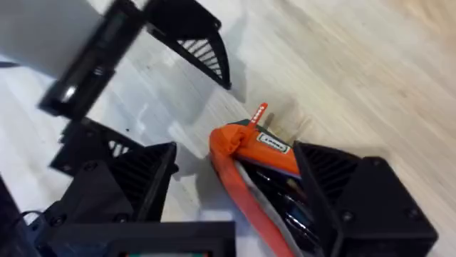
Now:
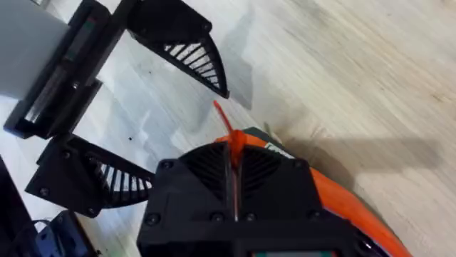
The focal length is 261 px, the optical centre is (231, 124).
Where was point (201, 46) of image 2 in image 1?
[208, 42]
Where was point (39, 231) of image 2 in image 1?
[29, 223]
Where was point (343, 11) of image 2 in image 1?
[325, 18]
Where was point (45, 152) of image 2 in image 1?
[67, 132]
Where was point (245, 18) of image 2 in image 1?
[239, 21]
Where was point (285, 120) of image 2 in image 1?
[276, 112]
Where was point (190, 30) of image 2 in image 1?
[202, 27]
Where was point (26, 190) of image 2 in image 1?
[50, 165]
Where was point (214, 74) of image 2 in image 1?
[219, 67]
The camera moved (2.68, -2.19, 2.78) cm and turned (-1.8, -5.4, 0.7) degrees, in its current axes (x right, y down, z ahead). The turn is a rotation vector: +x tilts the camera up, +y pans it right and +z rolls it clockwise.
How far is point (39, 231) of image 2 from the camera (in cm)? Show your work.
Same point in image 1: (29, 223)
Lens distortion: small
Without the rotation = (29, 223) rotated by (1.8, 5.4, -0.7) degrees = (69, 210)
Disparity in x = 69 - 39 = 30 px
Pixels from centre = 69 - 231 = -162 px
Depth = (focal length * move right - pixels from centre * move ahead) / disparity = (261 * 2.68 - (-162) * 2.78) / 30 = (699.48 - (-450.36)) / 30 = 1149.84 / 30 = 38.3 cm
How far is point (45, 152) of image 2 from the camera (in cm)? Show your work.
Same point in image 1: (67, 132)
Lens distortion: small
Without the rotation = (67, 132) rotated by (1.8, 5.4, -0.7) degrees = (100, 125)
Disparity in x = 100 - 45 = 55 px
Pixels from centre = 100 - 231 = -131 px
Depth = (focal length * move right - pixels from centre * move ahead) / disparity = (261 * 2.68 - (-131) * 2.78) / 55 = (699.48 - (-364.18)) / 55 = 1063.66 / 55 = 19.3 cm
